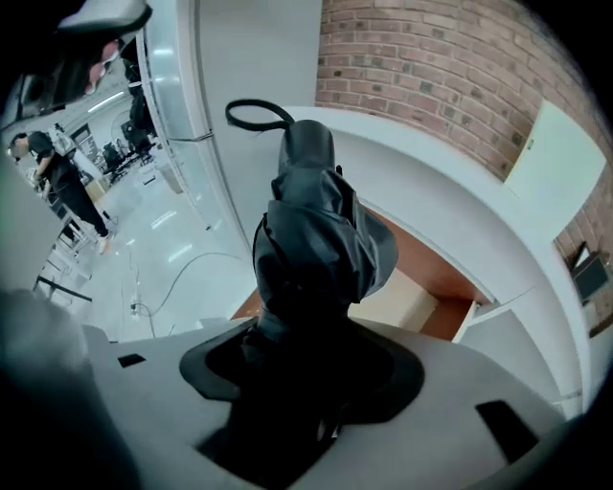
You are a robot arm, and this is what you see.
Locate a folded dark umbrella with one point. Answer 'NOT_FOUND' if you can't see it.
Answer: <322, 238>
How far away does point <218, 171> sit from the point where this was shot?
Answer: 37.9 centimetres
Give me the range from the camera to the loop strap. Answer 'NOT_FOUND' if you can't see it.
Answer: 35.7 centimetres
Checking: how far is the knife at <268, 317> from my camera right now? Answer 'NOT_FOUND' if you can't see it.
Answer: NOT_FOUND
